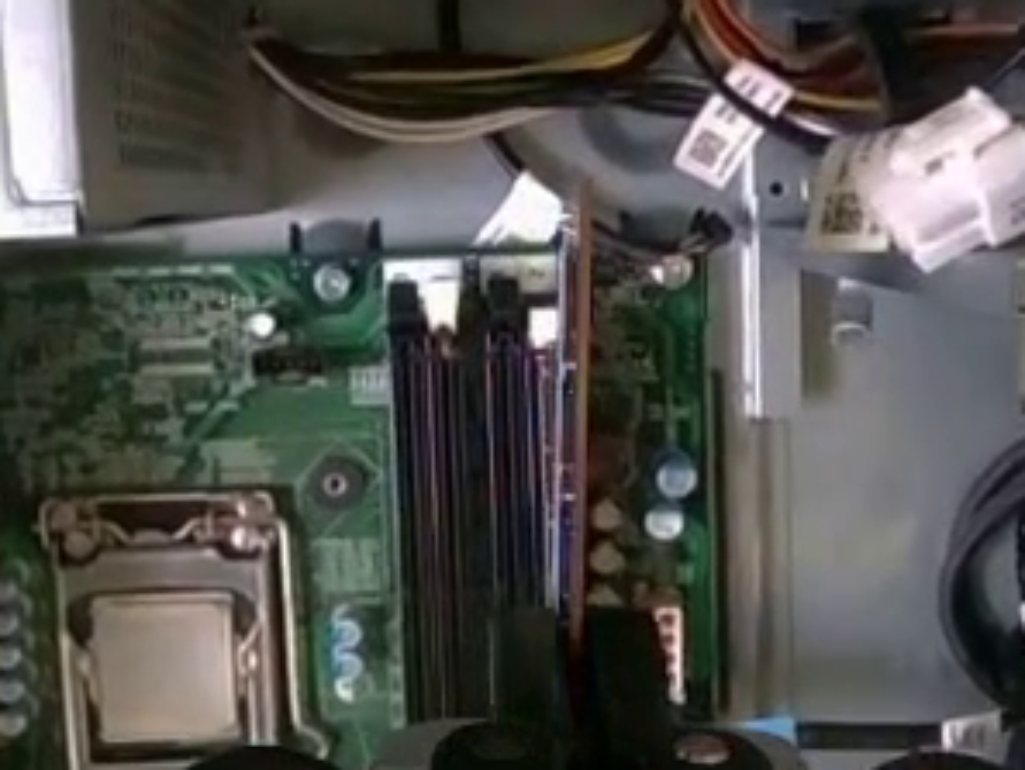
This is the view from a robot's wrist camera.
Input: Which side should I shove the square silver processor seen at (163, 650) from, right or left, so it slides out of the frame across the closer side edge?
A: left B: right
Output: B
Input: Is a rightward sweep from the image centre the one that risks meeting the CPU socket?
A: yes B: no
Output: B
